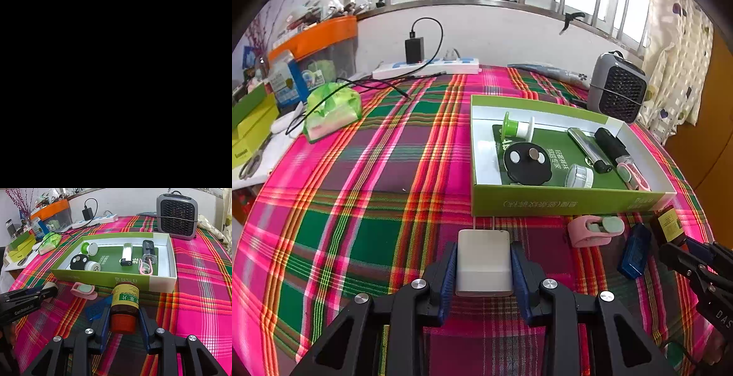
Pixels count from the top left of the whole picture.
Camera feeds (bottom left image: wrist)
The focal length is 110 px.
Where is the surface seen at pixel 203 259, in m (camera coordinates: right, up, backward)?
(0.196, 0.052, -0.181)

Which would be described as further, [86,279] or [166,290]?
[86,279]

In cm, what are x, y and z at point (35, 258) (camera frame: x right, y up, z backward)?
(-37.3, 11.0, -38.7)

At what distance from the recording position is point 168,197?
0.18 metres

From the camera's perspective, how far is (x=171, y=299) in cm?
14.1

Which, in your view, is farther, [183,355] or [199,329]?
[199,329]

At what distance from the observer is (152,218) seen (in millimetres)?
418

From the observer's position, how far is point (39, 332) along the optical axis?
0.14 m

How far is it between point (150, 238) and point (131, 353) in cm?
23.5

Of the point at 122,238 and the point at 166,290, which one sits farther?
the point at 122,238

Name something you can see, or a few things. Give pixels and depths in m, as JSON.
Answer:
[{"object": "silver lighter", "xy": [127, 254], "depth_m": 0.215}, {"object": "pink clip", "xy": [145, 268], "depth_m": 0.172}, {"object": "brown medicine bottle", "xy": [125, 301], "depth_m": 0.107}, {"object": "box", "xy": [106, 279], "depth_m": 0.165}, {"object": "black disc", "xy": [78, 260], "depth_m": 0.217}, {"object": "grey fan heater", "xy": [176, 218], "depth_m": 0.209}]

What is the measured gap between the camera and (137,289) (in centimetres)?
12.2

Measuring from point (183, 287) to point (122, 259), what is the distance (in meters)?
0.12

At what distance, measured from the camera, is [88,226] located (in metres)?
0.48

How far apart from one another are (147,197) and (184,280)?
0.58 metres

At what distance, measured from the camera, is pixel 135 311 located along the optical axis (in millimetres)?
107

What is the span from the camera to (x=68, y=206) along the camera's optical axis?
1.881 feet

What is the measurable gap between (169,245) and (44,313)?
0.940 feet
